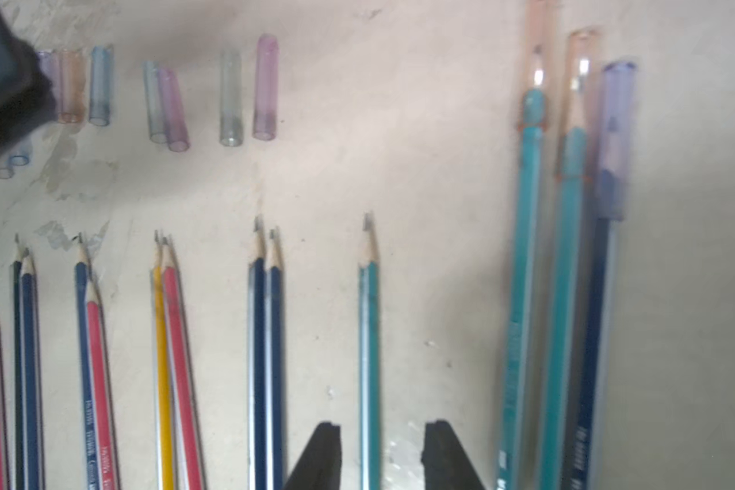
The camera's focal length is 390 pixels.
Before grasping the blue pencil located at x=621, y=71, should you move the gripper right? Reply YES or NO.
YES
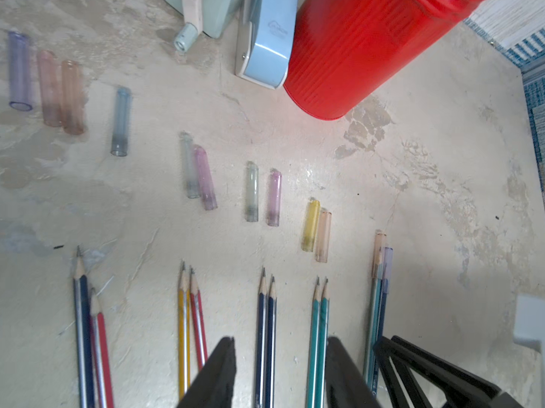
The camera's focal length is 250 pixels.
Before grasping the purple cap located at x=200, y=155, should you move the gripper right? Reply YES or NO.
NO
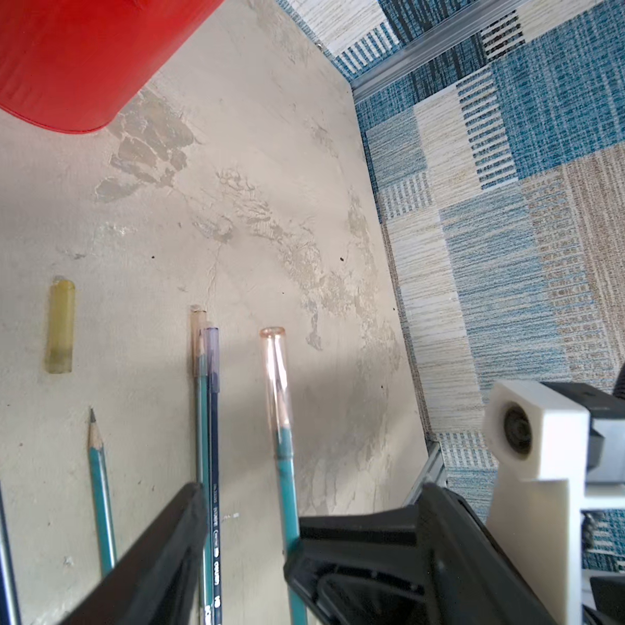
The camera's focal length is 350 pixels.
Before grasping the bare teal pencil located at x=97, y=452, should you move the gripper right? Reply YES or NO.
NO
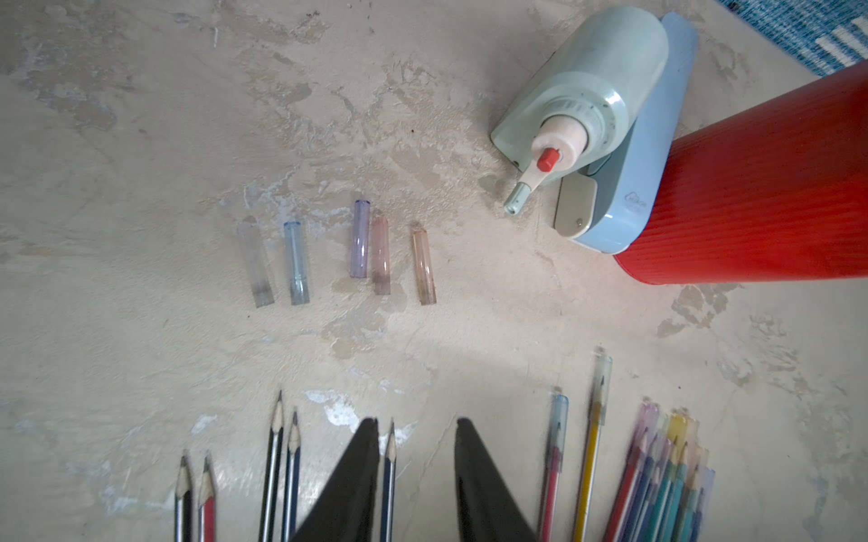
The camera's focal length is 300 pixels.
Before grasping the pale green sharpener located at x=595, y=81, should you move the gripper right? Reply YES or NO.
YES
